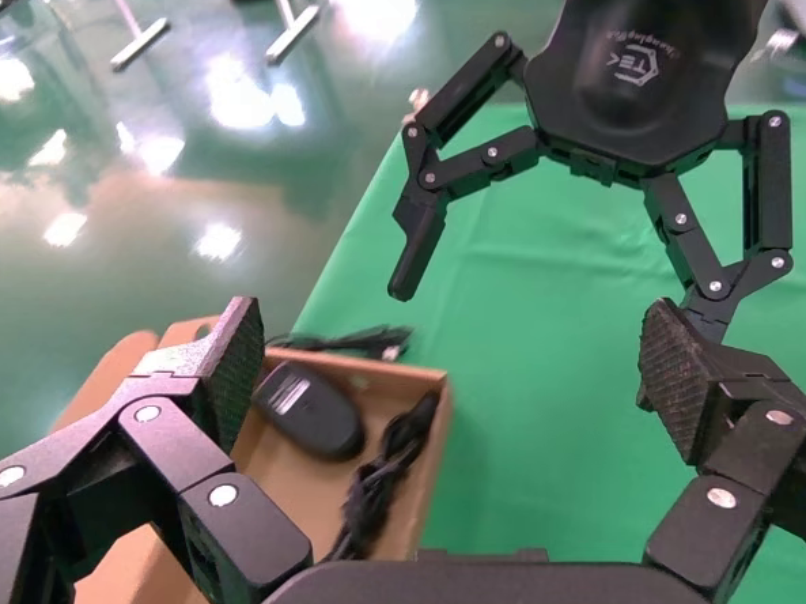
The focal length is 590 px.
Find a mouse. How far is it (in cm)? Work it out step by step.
Location: (307, 408)
Endpoints: (291, 441), (334, 387)
Apparent span = √((334 − 291)² + (441 − 387)²) = 69 px
Real span ≈ 5.9 cm
Distance from the camera = focal length × real span ÷ apparent span = 590 × 5.9 ÷ 69 = 50.4 cm
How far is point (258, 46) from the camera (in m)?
2.811
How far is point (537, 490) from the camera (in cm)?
46.4
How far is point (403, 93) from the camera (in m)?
2.314
